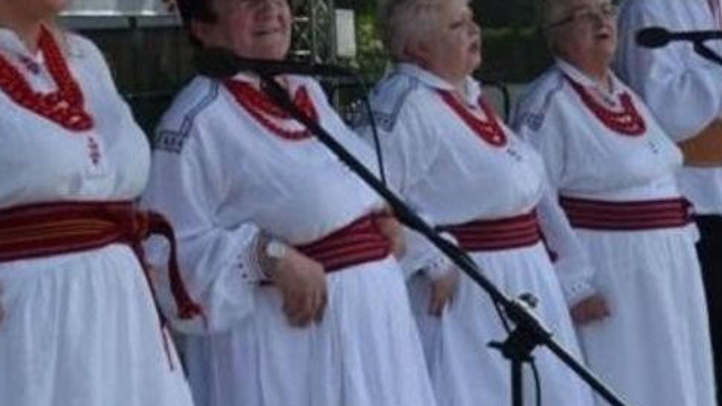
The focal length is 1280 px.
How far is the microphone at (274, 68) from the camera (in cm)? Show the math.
Opposite edges: (194, 62), (356, 70)
Physical size across the view: about 25.3 cm
Size in the image = sqrt((356 - 194)^2 + (70 - 62)^2) = 162 px
Depth = focal length * physical size / size in the image = 1280 * 25.3 / 162 = 199.9 cm
